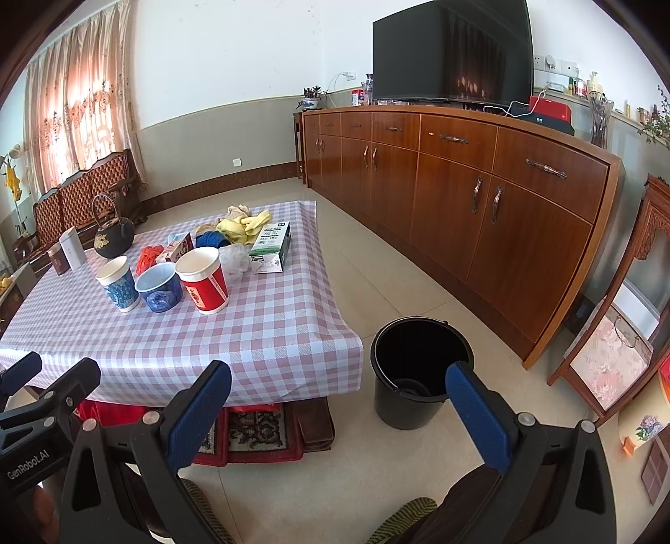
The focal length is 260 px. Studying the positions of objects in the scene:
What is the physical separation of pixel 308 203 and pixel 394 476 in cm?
78.0

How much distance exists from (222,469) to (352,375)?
52.4cm

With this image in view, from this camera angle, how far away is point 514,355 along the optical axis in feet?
2.539

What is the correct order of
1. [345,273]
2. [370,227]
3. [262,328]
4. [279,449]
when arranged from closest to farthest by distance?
[262,328] < [279,449] < [345,273] < [370,227]

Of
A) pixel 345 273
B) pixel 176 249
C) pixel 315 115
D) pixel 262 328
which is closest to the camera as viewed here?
pixel 262 328

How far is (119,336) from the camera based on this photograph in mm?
303

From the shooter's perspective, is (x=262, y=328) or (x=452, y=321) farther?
(x=452, y=321)

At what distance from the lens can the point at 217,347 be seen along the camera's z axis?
29.4 cm

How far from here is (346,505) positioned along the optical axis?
0.455 meters

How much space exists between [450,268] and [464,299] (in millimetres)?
145

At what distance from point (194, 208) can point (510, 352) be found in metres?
2.717

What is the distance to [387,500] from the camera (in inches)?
18.07

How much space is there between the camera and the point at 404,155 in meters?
1.036

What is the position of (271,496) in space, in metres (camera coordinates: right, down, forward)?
(-0.165, 0.517, 0.470)

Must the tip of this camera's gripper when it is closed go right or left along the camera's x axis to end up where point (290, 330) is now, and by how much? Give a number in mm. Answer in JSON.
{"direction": "left", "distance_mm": 60}

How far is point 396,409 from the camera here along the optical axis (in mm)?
538

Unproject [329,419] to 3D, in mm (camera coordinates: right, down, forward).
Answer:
(-16, 270, 482)

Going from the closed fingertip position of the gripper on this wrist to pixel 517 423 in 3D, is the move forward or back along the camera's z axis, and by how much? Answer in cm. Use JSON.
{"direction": "back", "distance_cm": 6.9}

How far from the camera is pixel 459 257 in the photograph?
942 mm

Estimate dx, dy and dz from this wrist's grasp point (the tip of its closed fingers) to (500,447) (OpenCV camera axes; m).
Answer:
(0.050, 0.014, -0.072)

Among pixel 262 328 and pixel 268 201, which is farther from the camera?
pixel 268 201

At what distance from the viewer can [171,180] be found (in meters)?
2.169

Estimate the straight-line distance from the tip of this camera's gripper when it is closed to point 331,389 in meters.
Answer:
0.256

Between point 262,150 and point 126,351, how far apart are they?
2724mm

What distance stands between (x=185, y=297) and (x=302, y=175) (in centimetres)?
249.7

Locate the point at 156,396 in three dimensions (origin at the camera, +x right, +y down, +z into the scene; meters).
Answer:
(-0.285, 0.170, 0.304)

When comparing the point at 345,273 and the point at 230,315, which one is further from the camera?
the point at 345,273
